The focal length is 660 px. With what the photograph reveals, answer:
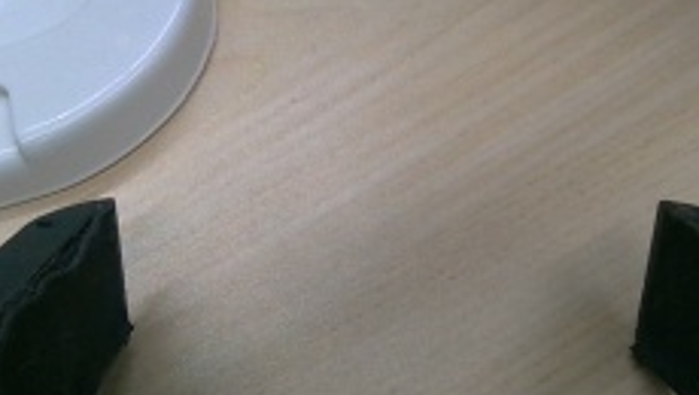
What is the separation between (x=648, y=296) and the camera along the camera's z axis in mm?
88

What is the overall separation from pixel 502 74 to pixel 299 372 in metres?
0.069

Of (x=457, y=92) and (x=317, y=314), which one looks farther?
(x=457, y=92)

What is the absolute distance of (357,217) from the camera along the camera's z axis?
0.372ft

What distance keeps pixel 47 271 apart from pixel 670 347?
77mm

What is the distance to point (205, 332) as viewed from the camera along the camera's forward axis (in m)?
0.103

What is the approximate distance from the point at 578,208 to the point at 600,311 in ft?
0.061

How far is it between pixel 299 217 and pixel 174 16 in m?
0.043

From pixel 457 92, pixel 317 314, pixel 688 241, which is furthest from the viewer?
pixel 457 92

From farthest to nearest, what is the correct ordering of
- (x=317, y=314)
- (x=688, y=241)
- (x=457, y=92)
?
1. (x=457, y=92)
2. (x=317, y=314)
3. (x=688, y=241)

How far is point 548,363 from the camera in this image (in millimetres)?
103

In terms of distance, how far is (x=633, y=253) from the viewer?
0.112m

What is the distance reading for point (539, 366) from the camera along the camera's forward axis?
102mm

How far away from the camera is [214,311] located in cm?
10.4

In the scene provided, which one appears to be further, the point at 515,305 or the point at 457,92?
the point at 457,92

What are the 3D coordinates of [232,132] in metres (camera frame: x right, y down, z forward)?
(-0.022, -0.012, 0.121)

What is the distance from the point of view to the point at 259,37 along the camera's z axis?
0.132 m

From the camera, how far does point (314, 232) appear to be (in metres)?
0.112

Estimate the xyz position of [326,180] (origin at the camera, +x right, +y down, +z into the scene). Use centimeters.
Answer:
(-0.4, -0.3, 11.7)

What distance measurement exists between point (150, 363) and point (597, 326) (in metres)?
0.070

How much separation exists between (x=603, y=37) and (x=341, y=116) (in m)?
0.056

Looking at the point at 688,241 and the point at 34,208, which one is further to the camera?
the point at 34,208

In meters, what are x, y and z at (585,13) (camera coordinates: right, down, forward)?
(0.048, -0.038, 0.138)
